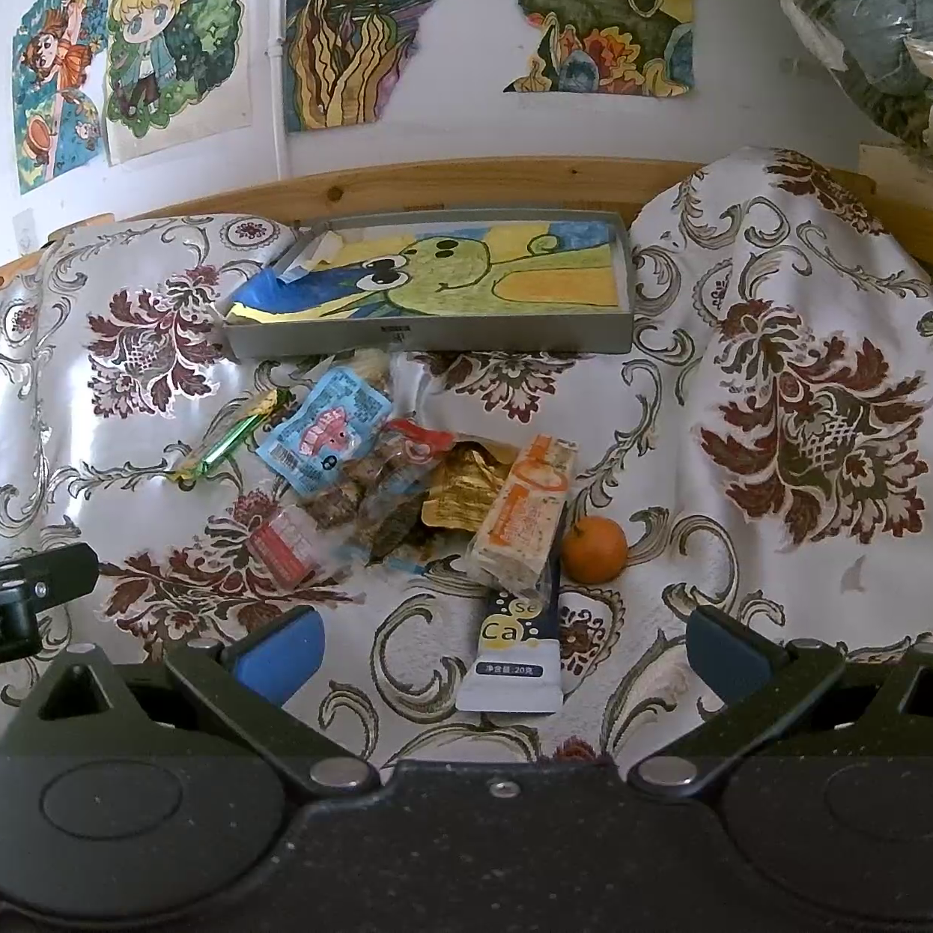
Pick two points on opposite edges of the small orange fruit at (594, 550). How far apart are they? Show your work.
Actual size ~ 3.6 cm
Edge pixels: (594, 516), (594, 583)
Apparent size = 583 - 516 = 67 px
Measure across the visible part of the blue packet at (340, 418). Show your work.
Actual size ~ 8.7 cm
Edge pixels: (285, 477), (371, 386)
Apparent size = sqrt((371 - 285)**2 + (477 - 386)**2) = 125 px
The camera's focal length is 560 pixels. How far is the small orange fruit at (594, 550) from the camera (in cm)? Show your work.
Distance = focal length * actual size / apparent size = 560 * 3.6 / 67 = 30.1 cm
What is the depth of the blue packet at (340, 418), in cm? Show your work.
Distance = focal length * actual size / apparent size = 560 * 8.7 / 125 = 39.0 cm
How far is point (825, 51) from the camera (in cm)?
37.9
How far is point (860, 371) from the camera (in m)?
0.288
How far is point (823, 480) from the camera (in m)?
0.263
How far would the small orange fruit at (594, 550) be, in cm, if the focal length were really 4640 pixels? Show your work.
Distance = focal length * actual size / apparent size = 4640 * 3.6 / 67 = 249.3 cm
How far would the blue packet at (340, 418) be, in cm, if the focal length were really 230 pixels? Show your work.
Distance = focal length * actual size / apparent size = 230 * 8.7 / 125 = 16.0 cm
